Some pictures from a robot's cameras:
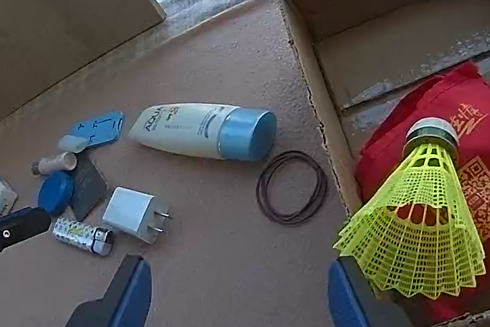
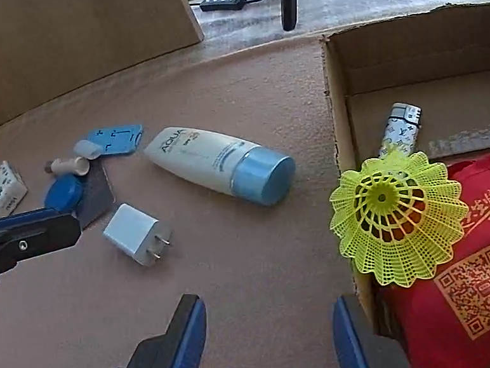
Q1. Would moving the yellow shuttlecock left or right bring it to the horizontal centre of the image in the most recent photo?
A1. Left.

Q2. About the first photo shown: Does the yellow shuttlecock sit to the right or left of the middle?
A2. Right.

